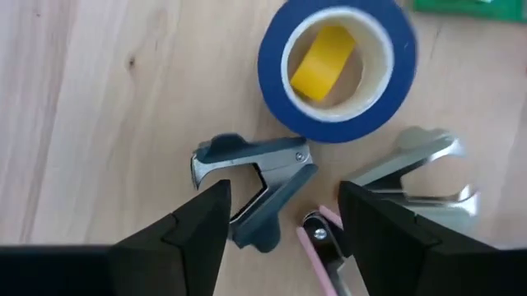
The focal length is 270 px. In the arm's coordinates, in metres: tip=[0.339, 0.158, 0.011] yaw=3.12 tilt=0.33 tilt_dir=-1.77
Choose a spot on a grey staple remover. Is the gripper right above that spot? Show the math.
Grey staple remover: pixel (282, 164)
Going straight down, the gripper lands at: (285, 189)
Offset right in the image: about -0.002 m
Offset up in the image: about 0.011 m
Image right, in the arm's axes = (cos(yaw), sin(yaw)) = (cos(3.12), sin(3.12)) = (-1.000, 0.022)
Image up, in the arm's axes = (-sin(yaw), cos(yaw)) = (-0.022, -1.000)
Move = offset right * image right + offset up * image up = -0.002 * (-1.000, 0.022) + 0.011 * (-0.022, -1.000) = (0.002, -0.011) m
New position = tip + move = (0.339, 0.158) + (0.002, -0.011) = (0.341, 0.147) m
Length of the move = sqrt(0.002^2 + (-0.011)^2) = 0.011 m
Lined up (within 0.02 m)? 0.011 < 0.02, so yes
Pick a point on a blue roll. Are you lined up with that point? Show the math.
Blue roll: pixel (338, 69)
Going straight down, the gripper lands at: (285, 189)
Offset right in the image: about 0.022 m
Offset up in the image: about 0.051 m
Image right, in the arm's axes = (cos(yaw), sin(yaw)) = (cos(3.12), sin(3.12)) = (-1.000, 0.022)
Image up, in the arm's axes = (-sin(yaw), cos(yaw)) = (-0.022, -1.000)
Move = offset right * image right + offset up * image up = 0.022 * (-1.000, 0.022) + 0.051 * (-0.022, -1.000) = (-0.023, -0.051) m
New position = tip + move = (0.339, 0.158) + (-0.023, -0.051) = (0.316, 0.107) m
Length of the move = sqrt((-0.023)^2 + (-0.051)^2) = 0.056 m
Lined up (within 0.02 m)? 0.056 >= 0.02, so no
